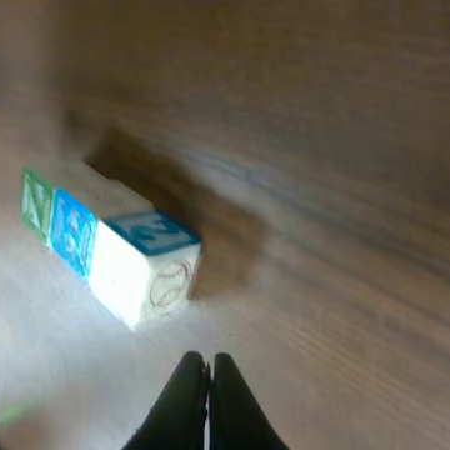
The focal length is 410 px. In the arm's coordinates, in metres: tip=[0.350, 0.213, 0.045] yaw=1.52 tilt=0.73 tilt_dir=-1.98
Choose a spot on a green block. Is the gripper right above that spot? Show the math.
Green block: at (38, 191)
Where the gripper would land: (310, 305)
Gap right in the picture ≈ -0.119 m
Gap up in the picture ≈ 0.031 m
Picture right, in the arm's axes = (cos(yaw), sin(yaw)) = (cos(1.52), sin(1.52)) = (0.051, 0.999)
Picture up, in the arm's axes = (-sin(yaw), cos(yaw)) = (-0.999, 0.051)
Move = gap right × picture right + gap up × picture up = -0.119 × (0.051, 0.999) + 0.031 × (-0.999, 0.051) = (-0.037, -0.117) m
Goal = tip + move = (0.350, 0.213) + (-0.037, -0.117) = (0.313, 0.096) m
Distance to move = √((-0.037)² + (-0.117)²) = 0.123 m
Lined up (within 0.02 m)? 0.123 ≥ 0.02, so no
